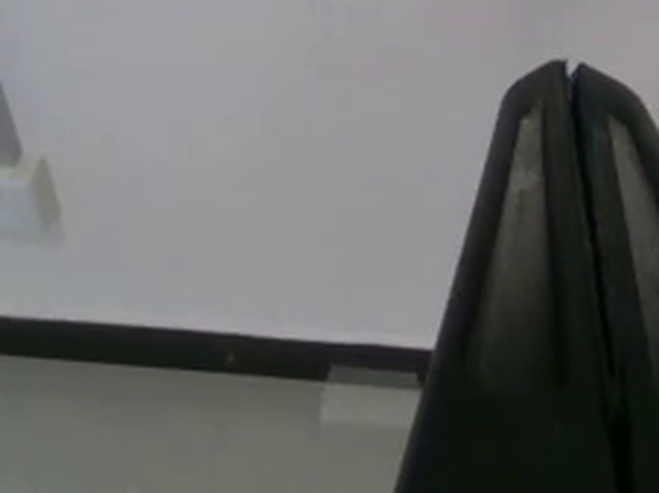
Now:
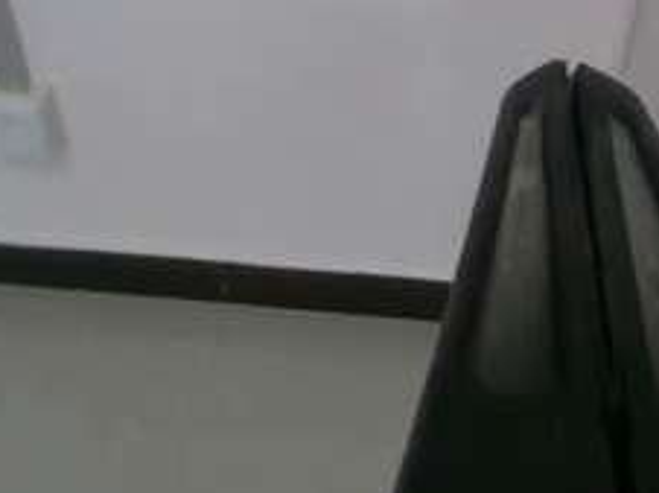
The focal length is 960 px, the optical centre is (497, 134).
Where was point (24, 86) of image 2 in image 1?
[14, 158]
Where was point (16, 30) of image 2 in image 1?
[4, 99]
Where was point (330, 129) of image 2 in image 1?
[346, 202]
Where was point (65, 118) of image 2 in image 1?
[58, 189]
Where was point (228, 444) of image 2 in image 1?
out of view
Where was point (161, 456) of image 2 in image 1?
out of view
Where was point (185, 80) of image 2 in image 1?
[188, 151]
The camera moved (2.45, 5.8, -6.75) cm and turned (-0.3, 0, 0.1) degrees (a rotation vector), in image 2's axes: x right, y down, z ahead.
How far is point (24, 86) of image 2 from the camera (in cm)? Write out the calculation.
Same point in image 1: (14, 158)
Lens distortion: small
Without the rotation = (14, 158) rotated by (0.3, 0, -0.1) degrees = (14, 154)
Parallax in y = 154 − 86 = 68 px
Pixels from centre = 154 − 134 = 20 px
Depth = (focal length × move down − pixels from centre × move ahead) / parallax = (960 × 5.8 − 20 × (-6.75)) / 68 = (5568 − (-135)) / 68 = 5703 / 68 = 83.9 cm
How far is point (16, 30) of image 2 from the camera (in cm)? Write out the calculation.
Same point in image 1: (4, 99)
Lens distortion: small
Without the rotation = (4, 99) rotated by (0.3, 0, -0.1) degrees = (4, 95)
Parallax in y = 95 − 30 = 65 px
Pixels from centre = 95 − 134 = -39 px
Depth = (focal length × move down − pixels from centre × move ahead) / parallax = (960 × 5.8 − (-39) × (-6.75)) / 65 = (5568 − 263.25) / 65 = 5304.75 / 65 = 81.6 cm
